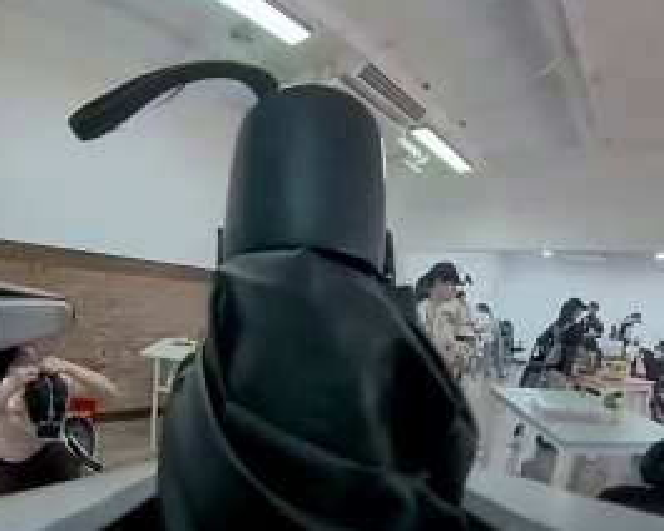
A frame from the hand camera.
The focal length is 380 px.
What's the depth to the spot at pixel 88,21? Report lengths in meters. 2.10
I'd like the distance from the camera to the spot at pixel 507,6. Report lengths in meters. 2.15
Using depth, how far is the spot at pixel 595,422 from the spot at pixel 316,23? Report lengths in meters. 2.91
Q: distance between the spot at pixel 61,3 and the spot at pixel 482,51? Report lengths in meters. 3.09
